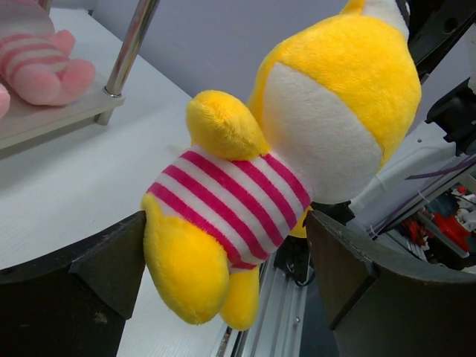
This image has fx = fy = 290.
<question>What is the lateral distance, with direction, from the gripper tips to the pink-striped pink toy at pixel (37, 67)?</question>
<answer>Left: 8.9 inches.</answer>
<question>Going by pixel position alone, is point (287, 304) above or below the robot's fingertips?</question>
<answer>Below.</answer>
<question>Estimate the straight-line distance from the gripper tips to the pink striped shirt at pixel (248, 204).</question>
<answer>1.0 inches.</answer>
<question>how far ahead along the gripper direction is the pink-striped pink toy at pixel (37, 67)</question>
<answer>9.1 inches.</answer>
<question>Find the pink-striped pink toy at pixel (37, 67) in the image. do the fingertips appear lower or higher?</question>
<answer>Lower.</answer>
